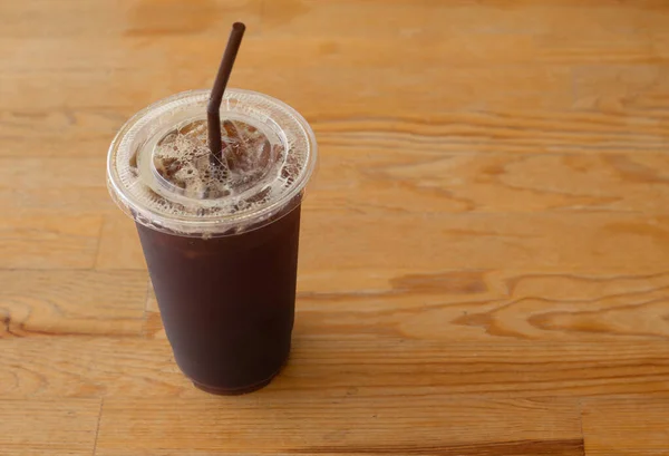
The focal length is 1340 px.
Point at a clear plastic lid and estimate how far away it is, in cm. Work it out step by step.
Pixel: (205, 183)
Edge pixels: (107, 176), (317, 152)
Span in the image = √((317 - 107)² + (176 - 152)²) = 211 px
Real span ≈ 10.2 cm
Distance from the camera = focal length · real span / span in the image = 1340 · 10.2 / 211 = 64.8 cm
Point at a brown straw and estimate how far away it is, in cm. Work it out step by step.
Pixel: (220, 90)
Edge pixels: (212, 162), (235, 22)
Span in the image = √((235 - 212)² + (162 - 22)²) = 142 px
Real span ≈ 6.6 cm
Distance from the camera = focal length · real span / span in the image = 1340 · 6.6 / 142 = 62.3 cm
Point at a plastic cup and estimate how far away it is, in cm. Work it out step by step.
Pixel: (219, 230)
Edge pixels: (201, 91), (239, 393)
Span in the image = √((239 - 201)² + (393 - 91)²) = 304 px
Real span ≈ 15.0 cm
Distance from the camera = focal length · real span / span in the image = 1340 · 15.0 / 304 = 66.1 cm
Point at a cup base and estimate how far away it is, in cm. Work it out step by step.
Pixel: (235, 389)
Edge pixels: (195, 387), (278, 374)
Span in the image = √((278 - 195)² + (387 - 374)²) = 84 px
Real span ≈ 4.7 cm
Distance from the camera = focal length · real span / span in the image = 1340 · 4.7 / 84 = 75.0 cm
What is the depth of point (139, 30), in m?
0.985
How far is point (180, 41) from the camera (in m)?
0.973
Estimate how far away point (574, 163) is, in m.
0.875
